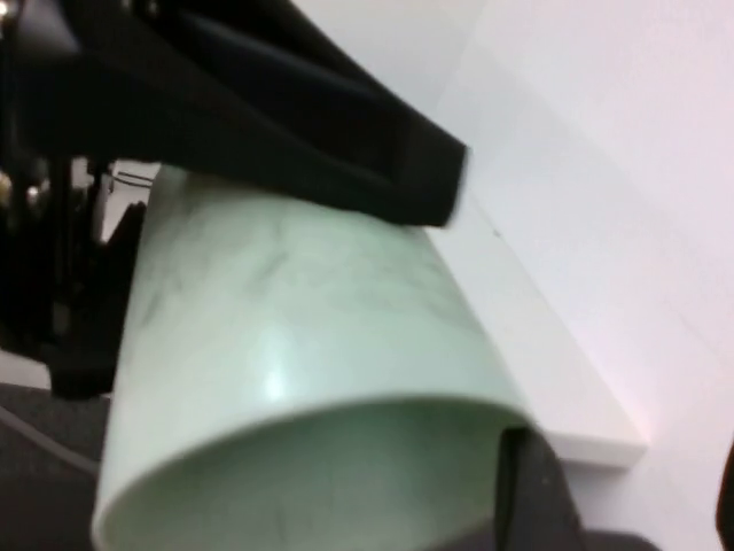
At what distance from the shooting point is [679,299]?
2.000ft

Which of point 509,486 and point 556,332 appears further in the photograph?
point 556,332

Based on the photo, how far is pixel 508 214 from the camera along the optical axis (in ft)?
2.69

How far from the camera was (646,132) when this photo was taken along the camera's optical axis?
2.146ft

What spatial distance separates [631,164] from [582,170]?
63 millimetres

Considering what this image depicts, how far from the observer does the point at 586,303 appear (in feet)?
2.30

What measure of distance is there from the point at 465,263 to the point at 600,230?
14.6cm

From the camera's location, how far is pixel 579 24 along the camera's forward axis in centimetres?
74.1

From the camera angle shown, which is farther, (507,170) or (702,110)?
(507,170)

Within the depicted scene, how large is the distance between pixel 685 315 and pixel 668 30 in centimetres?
26.2

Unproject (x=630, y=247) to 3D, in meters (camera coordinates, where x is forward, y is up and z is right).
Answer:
(0.660, 0.033, 0.258)

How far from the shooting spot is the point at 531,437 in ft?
0.35

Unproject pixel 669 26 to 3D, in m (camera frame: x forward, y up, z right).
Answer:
(0.640, 0.234, 0.285)

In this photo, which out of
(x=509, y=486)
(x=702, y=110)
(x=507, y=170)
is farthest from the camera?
(x=507, y=170)

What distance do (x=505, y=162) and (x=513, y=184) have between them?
0.110ft

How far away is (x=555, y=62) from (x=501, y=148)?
0.12 m

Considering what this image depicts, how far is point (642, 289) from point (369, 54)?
0.48 meters

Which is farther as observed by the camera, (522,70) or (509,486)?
(522,70)

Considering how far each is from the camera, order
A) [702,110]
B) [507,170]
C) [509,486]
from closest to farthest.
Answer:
[509,486], [702,110], [507,170]

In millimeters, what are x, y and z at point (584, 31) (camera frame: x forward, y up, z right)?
(735, 264, 238)

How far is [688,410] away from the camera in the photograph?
0.59 metres

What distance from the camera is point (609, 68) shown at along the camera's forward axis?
70.0cm

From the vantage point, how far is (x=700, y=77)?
23.95 inches
